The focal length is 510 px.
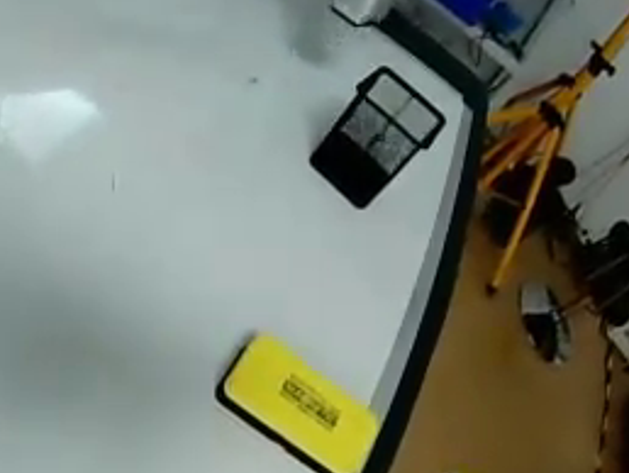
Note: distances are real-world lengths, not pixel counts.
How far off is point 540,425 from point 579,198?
139.0 centimetres

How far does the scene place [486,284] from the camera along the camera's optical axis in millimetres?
1934

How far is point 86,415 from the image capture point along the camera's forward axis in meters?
0.268

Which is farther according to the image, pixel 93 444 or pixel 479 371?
pixel 479 371

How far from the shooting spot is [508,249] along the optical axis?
1.841m

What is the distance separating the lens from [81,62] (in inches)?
16.54

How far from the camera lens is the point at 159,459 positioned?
278 mm

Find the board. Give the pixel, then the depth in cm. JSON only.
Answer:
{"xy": [13, 271], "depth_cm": 28.8}

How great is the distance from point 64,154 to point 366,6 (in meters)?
0.305

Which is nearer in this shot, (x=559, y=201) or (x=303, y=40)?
(x=303, y=40)

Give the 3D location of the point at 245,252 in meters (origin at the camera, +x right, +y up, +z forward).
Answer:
(-0.053, -0.012, 0.394)

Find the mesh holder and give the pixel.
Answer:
(374, 135)

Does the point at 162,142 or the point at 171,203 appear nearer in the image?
the point at 171,203

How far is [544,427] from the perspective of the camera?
171.9 cm

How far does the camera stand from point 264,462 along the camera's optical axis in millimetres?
312

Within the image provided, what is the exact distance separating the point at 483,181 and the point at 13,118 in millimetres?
1974

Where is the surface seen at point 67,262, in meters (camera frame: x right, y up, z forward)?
(-0.163, -0.017, 0.313)

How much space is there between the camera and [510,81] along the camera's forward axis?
2.217 meters

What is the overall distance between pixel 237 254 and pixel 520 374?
1703 millimetres

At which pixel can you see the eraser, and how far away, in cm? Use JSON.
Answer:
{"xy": [301, 408], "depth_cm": 32.0}
